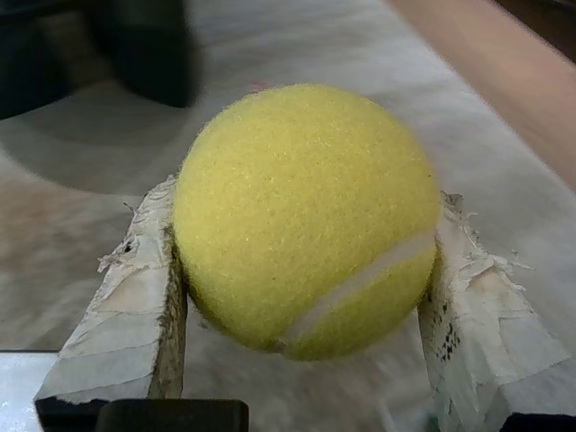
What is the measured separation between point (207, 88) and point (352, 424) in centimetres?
89.6

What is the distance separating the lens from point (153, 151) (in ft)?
3.378

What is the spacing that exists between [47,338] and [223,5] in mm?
1173

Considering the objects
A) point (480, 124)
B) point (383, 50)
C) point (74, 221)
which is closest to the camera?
point (74, 221)

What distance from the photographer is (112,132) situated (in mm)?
1072

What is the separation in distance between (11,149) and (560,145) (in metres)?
1.322

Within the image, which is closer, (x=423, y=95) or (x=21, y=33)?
(x=21, y=33)

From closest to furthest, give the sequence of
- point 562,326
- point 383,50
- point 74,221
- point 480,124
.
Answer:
point 562,326
point 74,221
point 480,124
point 383,50

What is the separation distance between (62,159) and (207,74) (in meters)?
0.456

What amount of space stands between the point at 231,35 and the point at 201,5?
8.70 inches

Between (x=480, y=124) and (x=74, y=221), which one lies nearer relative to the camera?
(x=74, y=221)

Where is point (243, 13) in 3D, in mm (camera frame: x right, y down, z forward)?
(-149, -658, 1404)

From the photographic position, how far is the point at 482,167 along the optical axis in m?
0.987

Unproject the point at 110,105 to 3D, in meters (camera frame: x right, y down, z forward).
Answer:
(-0.484, -0.299, 1.138)

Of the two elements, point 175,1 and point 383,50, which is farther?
point 383,50

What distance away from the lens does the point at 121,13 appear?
0.935 meters

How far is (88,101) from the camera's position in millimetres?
1148

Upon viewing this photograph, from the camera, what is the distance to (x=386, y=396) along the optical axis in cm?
69.4

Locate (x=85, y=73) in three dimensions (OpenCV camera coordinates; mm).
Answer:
(-592, -414, 1220)

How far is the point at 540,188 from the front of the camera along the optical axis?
0.949 meters

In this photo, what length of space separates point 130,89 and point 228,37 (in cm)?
35.5

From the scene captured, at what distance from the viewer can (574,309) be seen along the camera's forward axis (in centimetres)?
78.3

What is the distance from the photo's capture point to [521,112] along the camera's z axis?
110.1 centimetres
